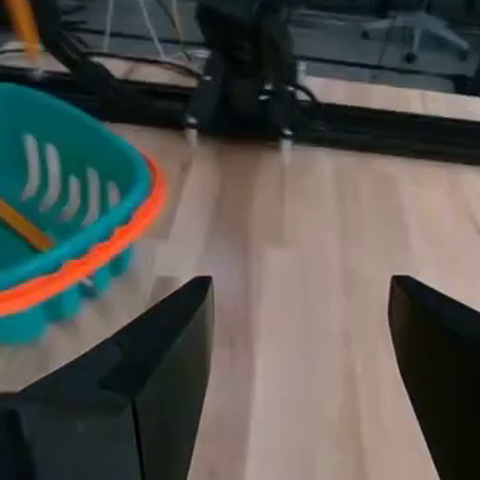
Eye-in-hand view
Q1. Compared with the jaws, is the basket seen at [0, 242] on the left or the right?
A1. left

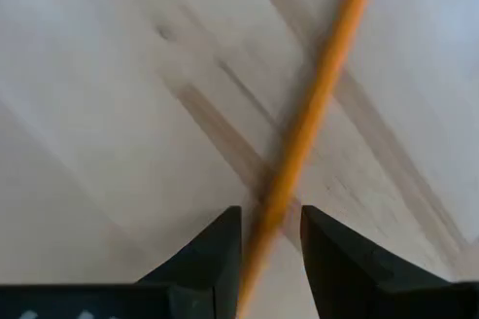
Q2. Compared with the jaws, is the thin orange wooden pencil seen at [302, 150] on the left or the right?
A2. right

